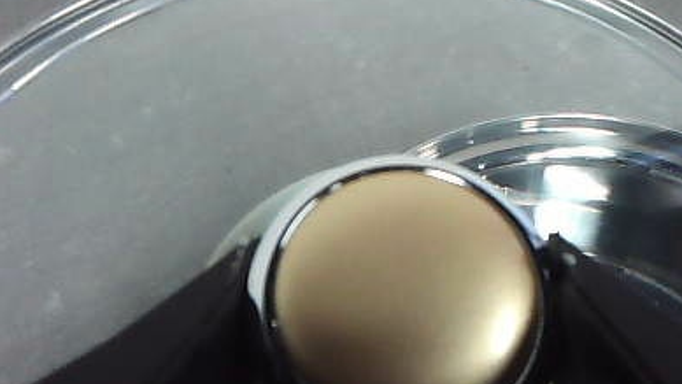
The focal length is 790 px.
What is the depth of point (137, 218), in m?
0.533
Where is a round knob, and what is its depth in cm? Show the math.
Location: (407, 288)
Edge pixels: (274, 301), (542, 301)
Apparent size = 542 - 274 = 268 px
Real size ≈ 3.6 cm
Distance from the camera = focal length × real size / apparent size = 790 × 3.6 / 268 = 10.6 cm
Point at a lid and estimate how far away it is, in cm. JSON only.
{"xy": [79, 174], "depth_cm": 55.0}
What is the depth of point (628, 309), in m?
0.102
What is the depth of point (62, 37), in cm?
18.0
